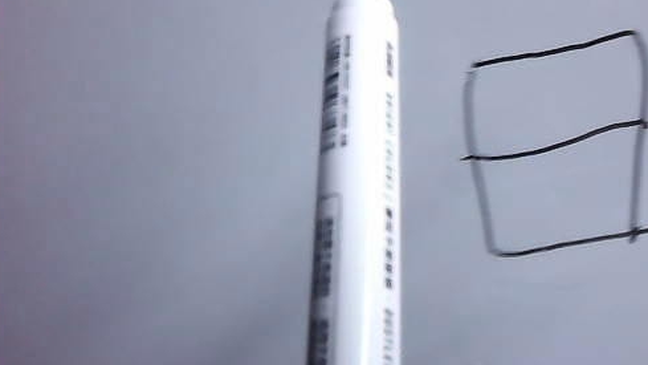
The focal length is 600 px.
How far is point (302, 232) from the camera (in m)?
0.379
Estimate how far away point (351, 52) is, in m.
0.111
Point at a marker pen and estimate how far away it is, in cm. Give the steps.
Position in the image: (354, 217)
Edge pixels: (316, 209), (399, 214)
Apparent span = √((399 − 316)² + (214 − 209)²) = 83 px
Real span ≈ 1.4 cm
Distance = focal length × real span / apparent span = 600 × 1.4 / 83 = 10.1 cm
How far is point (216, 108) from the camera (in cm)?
35.9
